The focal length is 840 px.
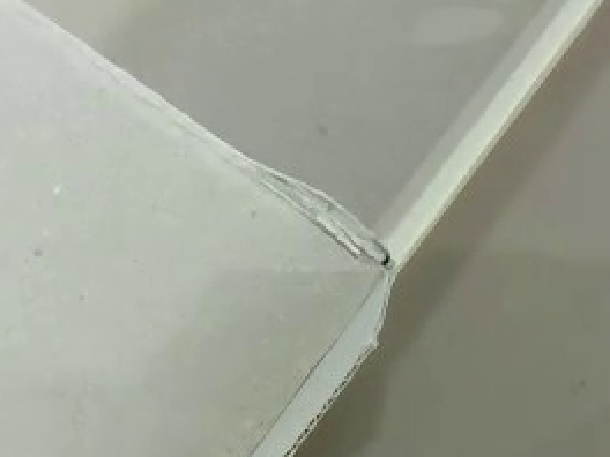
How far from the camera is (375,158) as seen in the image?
273 mm

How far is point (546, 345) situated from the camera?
0.26m

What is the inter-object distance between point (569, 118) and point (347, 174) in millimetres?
81

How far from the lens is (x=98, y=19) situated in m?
0.29

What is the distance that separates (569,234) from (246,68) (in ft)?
0.40

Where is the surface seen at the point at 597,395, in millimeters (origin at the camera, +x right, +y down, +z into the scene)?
(94, 52, 255)

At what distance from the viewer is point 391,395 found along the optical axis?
25.9 centimetres

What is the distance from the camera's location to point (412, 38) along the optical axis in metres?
0.28

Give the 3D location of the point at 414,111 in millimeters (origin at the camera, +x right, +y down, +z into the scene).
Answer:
(36, -39, 276)

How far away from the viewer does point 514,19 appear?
0.28m

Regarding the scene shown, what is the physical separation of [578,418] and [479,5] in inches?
5.68

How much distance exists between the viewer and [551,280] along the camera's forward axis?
0.27 m

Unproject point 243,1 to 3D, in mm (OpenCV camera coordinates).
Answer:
(-21, -80, 289)

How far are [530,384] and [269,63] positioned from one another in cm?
13.6

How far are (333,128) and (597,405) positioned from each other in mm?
124

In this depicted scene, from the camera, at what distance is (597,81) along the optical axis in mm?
286

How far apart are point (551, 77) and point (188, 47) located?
0.413 feet

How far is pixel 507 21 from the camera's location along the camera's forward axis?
0.28 meters
